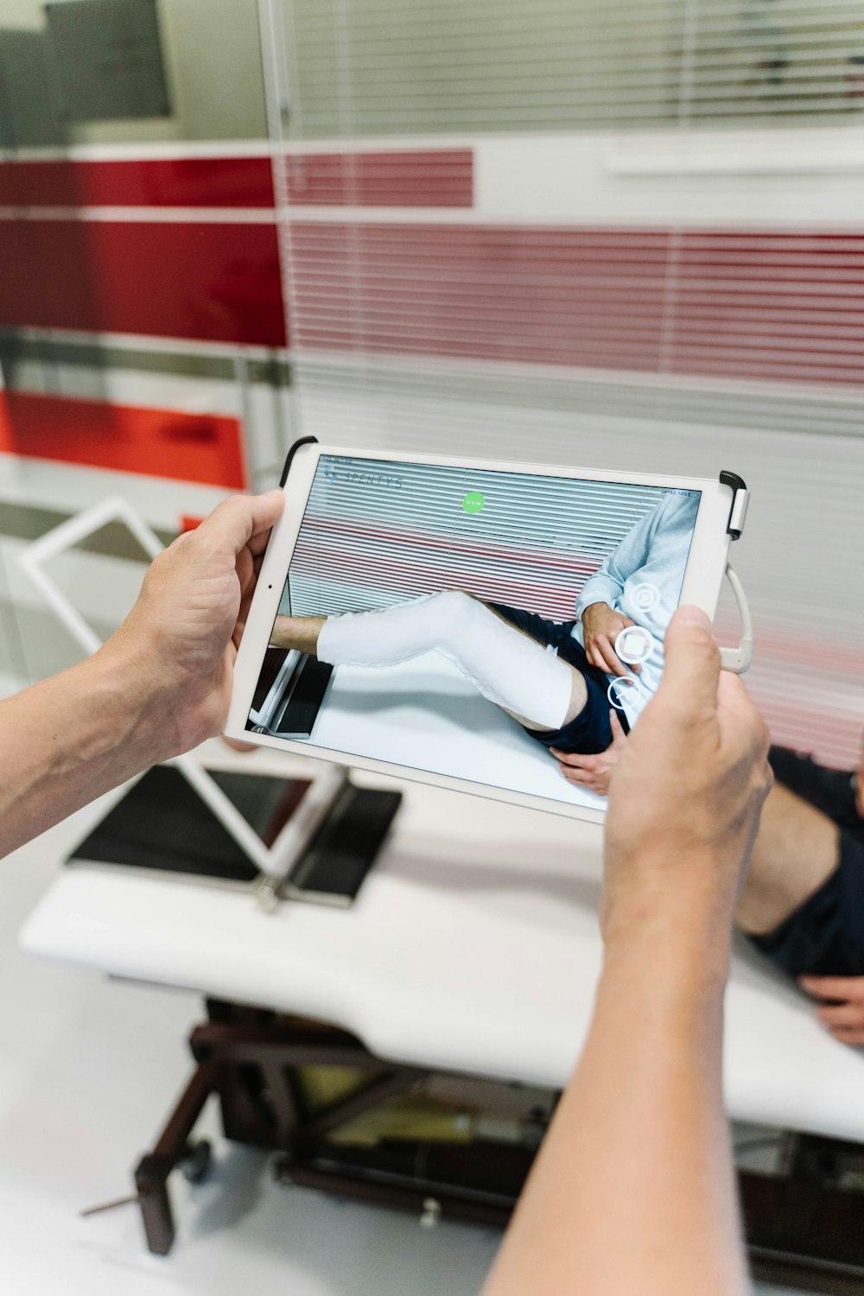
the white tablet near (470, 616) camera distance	712 mm
